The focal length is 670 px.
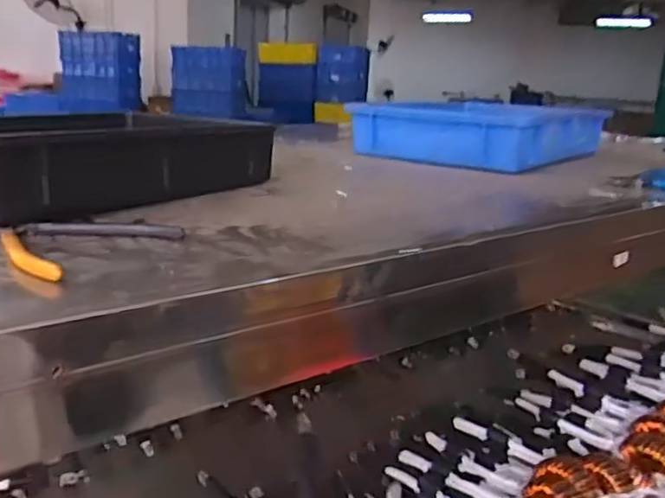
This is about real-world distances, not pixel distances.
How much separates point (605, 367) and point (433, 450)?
37.3cm

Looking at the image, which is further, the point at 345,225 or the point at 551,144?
the point at 551,144

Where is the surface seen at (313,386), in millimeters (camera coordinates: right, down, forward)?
(-30, 220, 1069)

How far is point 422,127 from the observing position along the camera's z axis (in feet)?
3.070

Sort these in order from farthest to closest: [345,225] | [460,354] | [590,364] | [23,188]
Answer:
[460,354]
[590,364]
[345,225]
[23,188]

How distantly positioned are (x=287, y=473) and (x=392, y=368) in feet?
1.308

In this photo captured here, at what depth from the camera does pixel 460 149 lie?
0.905m

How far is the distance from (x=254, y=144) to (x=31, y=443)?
35.5 cm

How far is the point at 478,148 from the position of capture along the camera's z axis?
0.884m

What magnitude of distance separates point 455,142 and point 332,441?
1.542ft

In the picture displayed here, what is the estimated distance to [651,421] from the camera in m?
0.887

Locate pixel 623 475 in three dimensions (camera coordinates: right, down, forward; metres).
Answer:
(0.336, 0.261, 0.787)

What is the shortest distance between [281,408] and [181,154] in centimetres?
53.8

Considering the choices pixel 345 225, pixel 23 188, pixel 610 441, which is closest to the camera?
pixel 23 188

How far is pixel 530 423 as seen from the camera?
95.1 cm

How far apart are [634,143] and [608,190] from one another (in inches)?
22.67

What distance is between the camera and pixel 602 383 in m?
1.058

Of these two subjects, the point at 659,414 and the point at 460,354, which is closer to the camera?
the point at 659,414

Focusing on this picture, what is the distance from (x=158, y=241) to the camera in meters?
0.471

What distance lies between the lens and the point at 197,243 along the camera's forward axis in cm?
47.1

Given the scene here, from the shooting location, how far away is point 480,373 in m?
1.291

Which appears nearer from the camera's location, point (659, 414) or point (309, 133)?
point (659, 414)

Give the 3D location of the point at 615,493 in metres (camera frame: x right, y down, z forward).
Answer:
(0.312, 0.271, 0.754)
